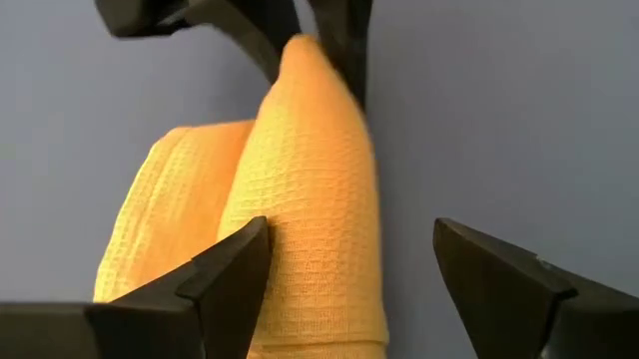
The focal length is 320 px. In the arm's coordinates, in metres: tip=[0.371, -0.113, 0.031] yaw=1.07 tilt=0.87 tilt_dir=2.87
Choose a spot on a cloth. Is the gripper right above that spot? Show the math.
Cloth: at (281, 166)
Where the gripper would land: (352, 240)
Error right in the picture: about -0.022 m
Error up in the picture: about 0.026 m
Picture right, in the arm's axes = (cos(yaw), sin(yaw)) = (cos(1.07), sin(1.07)) = (0.480, 0.877)
Picture up, in the arm's axes = (-sin(yaw), cos(yaw)) = (-0.877, 0.480)
Move = error right * picture right + error up * picture up = -0.022 * (0.480, 0.877) + 0.026 * (-0.877, 0.480) = (-0.033, -0.007) m
Goal = tip + move = (0.371, -0.113) + (-0.033, -0.007) = (0.338, -0.120) m
Distance to move = sqrt((-0.033)^2 + (-0.007)^2) = 0.034 m
Lined up (within 0.02 m)? 0.034 >= 0.02, so no
